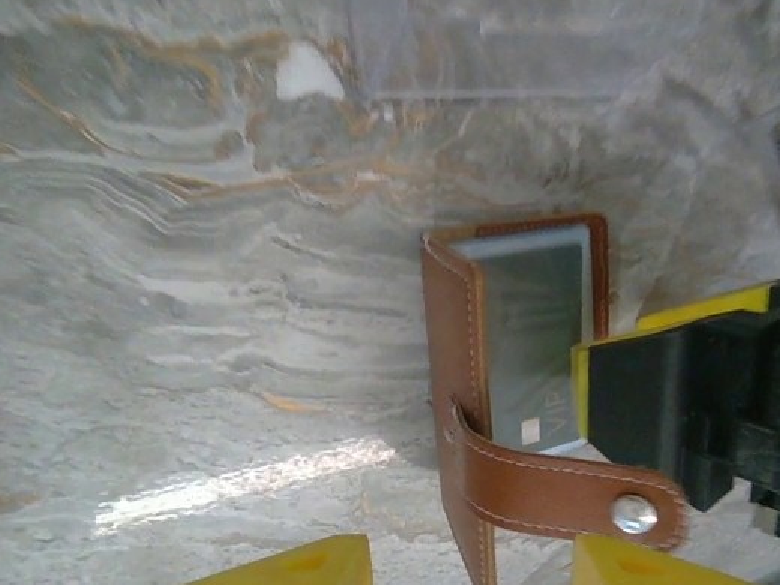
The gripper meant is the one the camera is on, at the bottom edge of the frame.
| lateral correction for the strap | Right: 0.9 inches |
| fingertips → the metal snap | 2.6 inches |
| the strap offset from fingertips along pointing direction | 2.2 inches |
